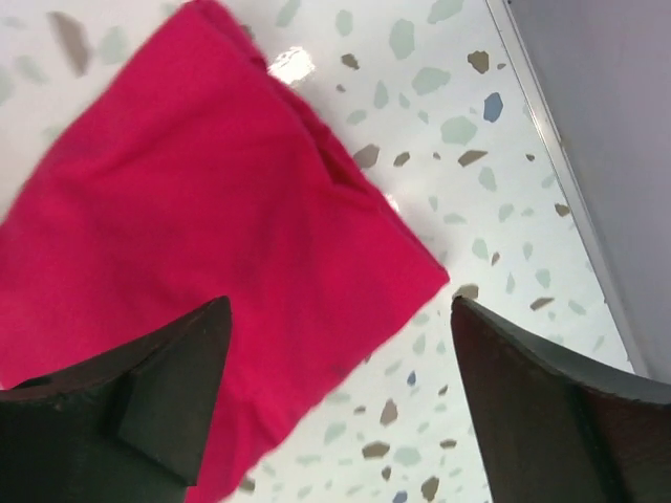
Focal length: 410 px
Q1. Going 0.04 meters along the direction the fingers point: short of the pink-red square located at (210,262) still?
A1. yes

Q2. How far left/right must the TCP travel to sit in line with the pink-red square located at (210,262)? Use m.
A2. 0.068 meters to the left

